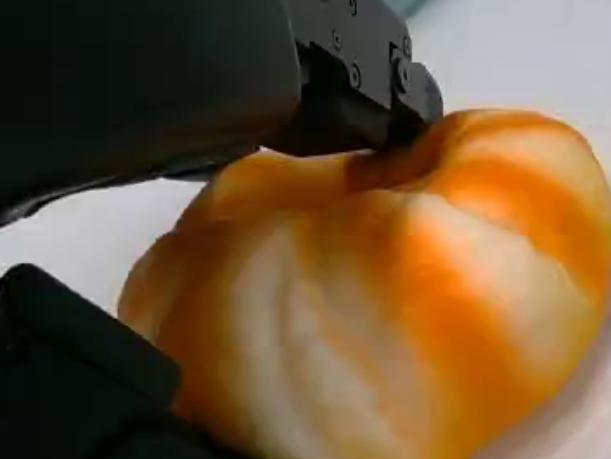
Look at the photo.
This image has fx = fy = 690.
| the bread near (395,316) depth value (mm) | 108 |
